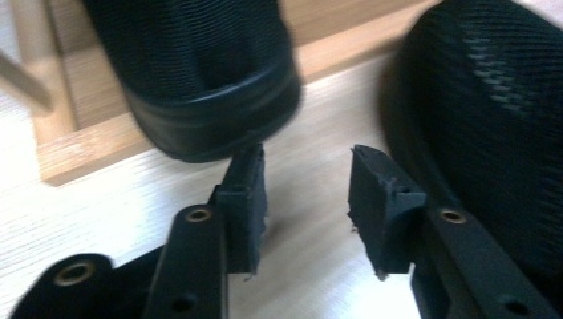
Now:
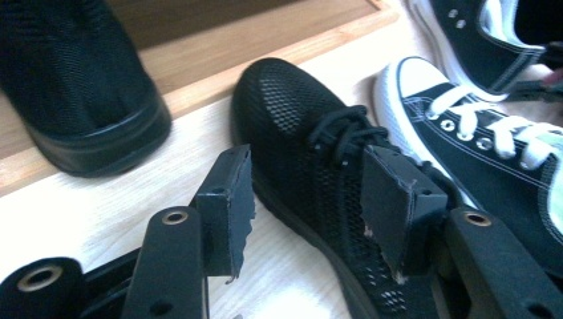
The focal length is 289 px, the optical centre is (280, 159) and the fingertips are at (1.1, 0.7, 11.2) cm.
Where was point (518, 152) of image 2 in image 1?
out of view
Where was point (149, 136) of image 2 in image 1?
[276, 108]
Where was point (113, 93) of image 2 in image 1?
[238, 34]
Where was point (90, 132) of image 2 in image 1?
[199, 95]
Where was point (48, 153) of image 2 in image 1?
[143, 122]
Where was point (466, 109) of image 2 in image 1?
out of view
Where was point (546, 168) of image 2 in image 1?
out of view
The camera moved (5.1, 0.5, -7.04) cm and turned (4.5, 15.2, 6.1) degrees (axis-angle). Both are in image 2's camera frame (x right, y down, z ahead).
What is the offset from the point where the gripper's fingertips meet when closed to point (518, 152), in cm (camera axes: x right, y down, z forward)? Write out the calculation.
Match in image 1: out of view, so can't triangulate
Depth by eye ≈ 21.7 cm
Right of the camera ≈ 18.2 cm
Down from the camera ≈ -0.5 cm
From the fingertips = (right, down, depth) - fingertips = (18.2, -0.5, 21.7) - (1.1, 0.7, 11.2) = (17.1, -1.2, 10.5) cm
Would closing now pinch that exact spot? no
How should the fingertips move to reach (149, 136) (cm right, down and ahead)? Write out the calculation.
Match in image 1: (276, 108)
Lens distortion: small
Corrected for the turn = (276, 108) rotated by (-4.5, -15.2, -6.1) degrees = (193, 134)
Shift in x = 193 - 149 = 44 px
Pixels from centre = 193 - 280 = -87 px
Depth = (focal length × move right - pixels from centre × move ahead) / shift = (289 × 5.1 - (-87) × (-7.04)) / 44 = (1473.9 - 612.48) / 44 = 861.42 / 44 = 19.6 cm
Right of the camera = (x - centre x) × depth / focal length = (149 - 280) × 19.6 / 289 = -8.9 cm
Down from the camera = (y - centre y) × depth / focal length = (136 - 159) × 19.6 / 289 = -1.6 cm
From the fingertips = (right, down, depth) - fingertips = (-8.9, -1.6, 19.6) - (1.1, 0.7, 11.2) = (-10.0, -2.3, 8.4) cm
Would closing now pinch that exact spot? no
